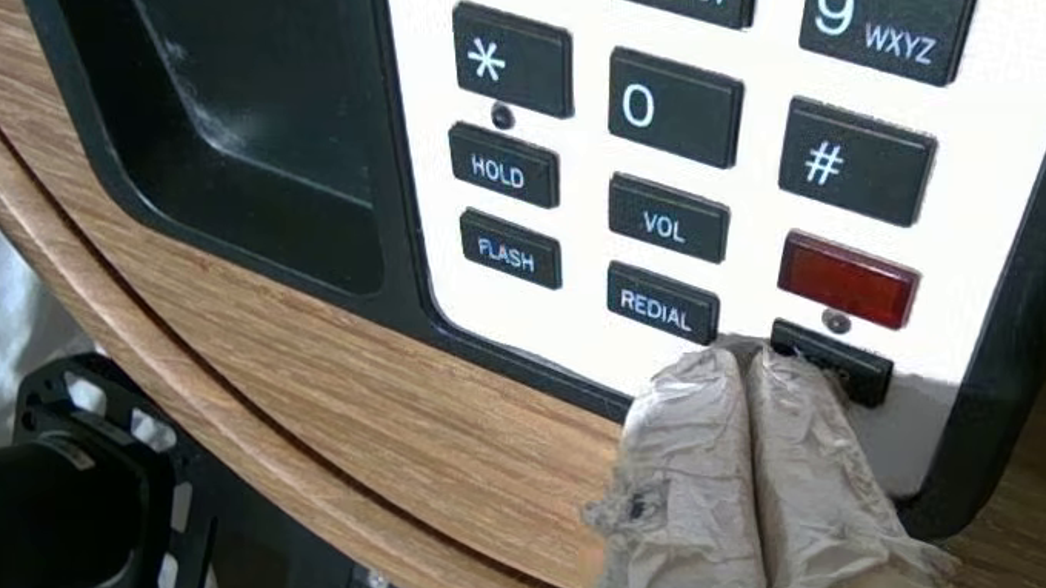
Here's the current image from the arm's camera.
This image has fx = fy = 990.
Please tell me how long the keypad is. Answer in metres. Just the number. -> 0.015
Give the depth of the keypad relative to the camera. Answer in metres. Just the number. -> 0.105
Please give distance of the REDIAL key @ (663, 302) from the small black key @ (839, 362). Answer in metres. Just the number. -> 0.023
